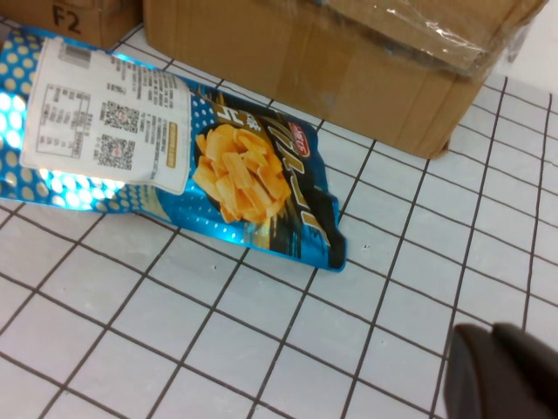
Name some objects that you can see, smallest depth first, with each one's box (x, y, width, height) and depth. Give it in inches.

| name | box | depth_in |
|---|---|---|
| blue snack bag | [0, 29, 346, 242] | 11.6 |
| brown cardboard box | [144, 0, 339, 158] | 16.4 |
| brown cardboard box | [0, 0, 142, 48] | 17.1 |

